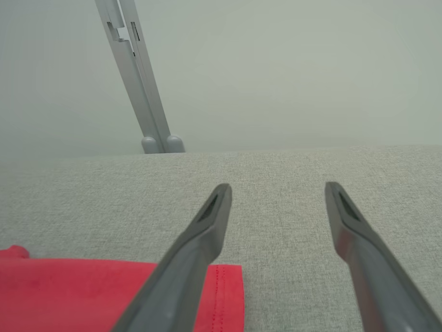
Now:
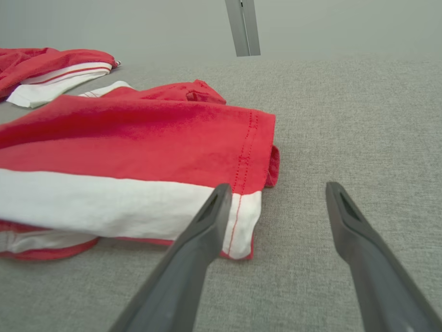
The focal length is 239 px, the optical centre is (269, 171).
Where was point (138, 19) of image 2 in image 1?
[16, 89]
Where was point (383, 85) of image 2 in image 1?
[262, 239]
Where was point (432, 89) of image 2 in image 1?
[316, 245]
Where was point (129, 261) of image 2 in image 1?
out of view
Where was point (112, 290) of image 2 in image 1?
out of view
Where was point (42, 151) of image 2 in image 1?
out of view
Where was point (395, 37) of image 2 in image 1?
[304, 116]
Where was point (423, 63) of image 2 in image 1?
[313, 190]
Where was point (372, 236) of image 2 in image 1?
on the gripper
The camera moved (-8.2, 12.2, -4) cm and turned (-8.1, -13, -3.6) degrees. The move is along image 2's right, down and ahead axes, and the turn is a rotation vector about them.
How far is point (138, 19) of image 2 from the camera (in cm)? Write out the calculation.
Match in image 1: (16, 89)
Lens distortion: too large to triangulate
Estimated depth ~ 66.4 cm
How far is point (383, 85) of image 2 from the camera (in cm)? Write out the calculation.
Match in image 1: (262, 239)
Lens distortion: small
With the camera's turn undone = (262, 239) rotated by (8.1, 13, 3.6) degrees = (313, 206)
Shift in y = 206 - 85 = 121 px
Pixels from centre = 206 - 171 = 35 px
Depth = (focal length * move down - pixels from centre * move ahead) / shift = (239 * 12.2 - 35 * (-4)) / 121 = (2915.8 - (-140)) / 121 = 3055.8 / 121 = 25.3 cm
